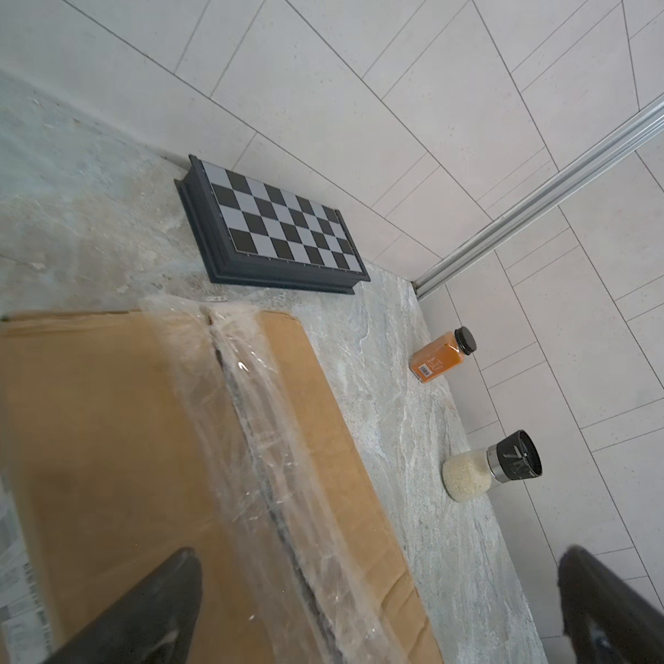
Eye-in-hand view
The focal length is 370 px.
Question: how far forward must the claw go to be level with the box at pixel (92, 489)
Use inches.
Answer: I'd say 0.9 in.

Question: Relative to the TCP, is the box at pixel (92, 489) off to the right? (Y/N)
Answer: N

